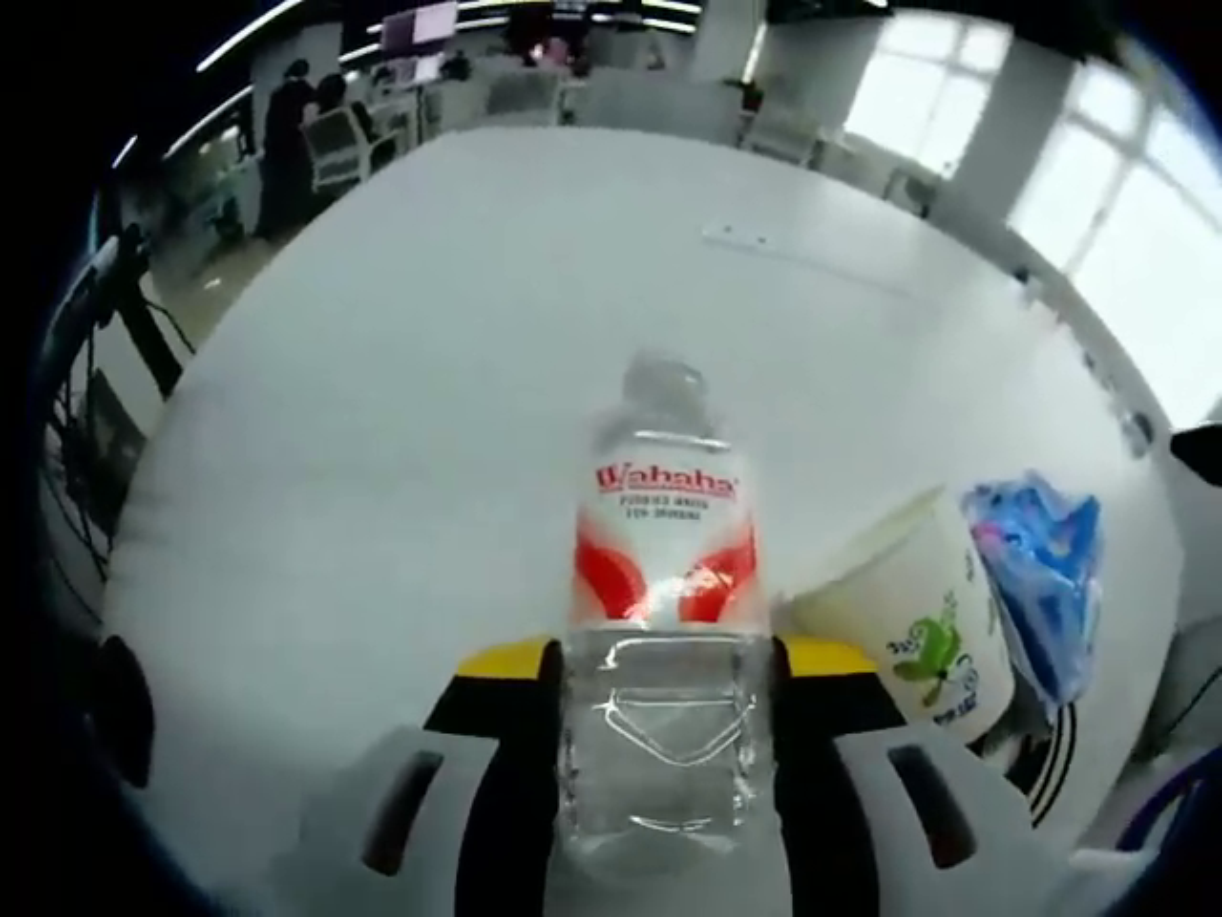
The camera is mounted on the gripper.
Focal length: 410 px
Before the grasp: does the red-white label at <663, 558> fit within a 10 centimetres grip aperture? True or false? True.
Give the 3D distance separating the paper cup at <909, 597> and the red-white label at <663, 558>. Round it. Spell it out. Seven centimetres.
